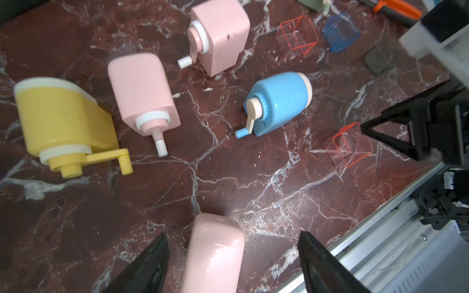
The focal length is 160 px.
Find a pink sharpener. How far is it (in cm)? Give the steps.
Location: (213, 254)
Edge pixels: (187, 251), (241, 261)
Span in pixels = sqrt((241 - 187)^2 + (261 - 251)^2) = 55 px
Real span: about 5.3 cm
Distance = focal length * real span / span in pixels = 160 * 5.3 / 55 = 15.4 cm
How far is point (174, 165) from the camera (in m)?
0.236
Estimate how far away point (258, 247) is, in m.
0.240
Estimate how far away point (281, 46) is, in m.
0.315
